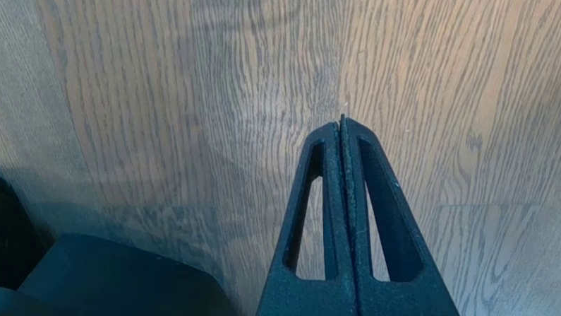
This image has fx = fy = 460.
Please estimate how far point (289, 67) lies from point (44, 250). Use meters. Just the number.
0.355
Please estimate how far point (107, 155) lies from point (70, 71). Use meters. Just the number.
0.090
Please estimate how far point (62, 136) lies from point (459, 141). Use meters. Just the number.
0.385
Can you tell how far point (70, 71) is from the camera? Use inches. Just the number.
16.0
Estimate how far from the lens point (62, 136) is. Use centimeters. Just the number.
44.6
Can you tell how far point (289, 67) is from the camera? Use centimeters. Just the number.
39.5
